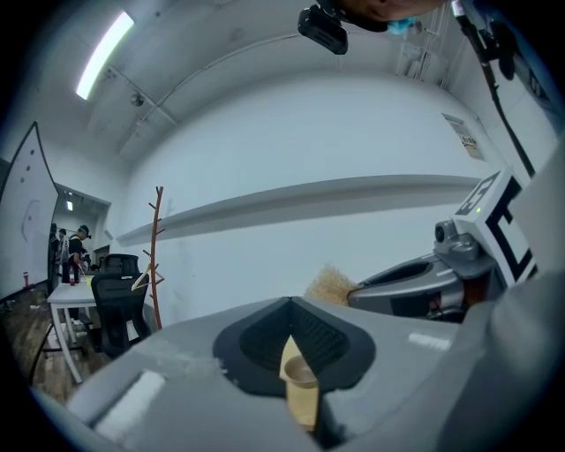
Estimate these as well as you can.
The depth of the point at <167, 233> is 108 centimeters.
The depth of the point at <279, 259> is 78 centimeters.
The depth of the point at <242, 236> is 87 centimeters.
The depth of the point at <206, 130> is 104 centimeters.
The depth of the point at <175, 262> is 99 centimeters.
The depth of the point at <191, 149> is 102 centimeters.
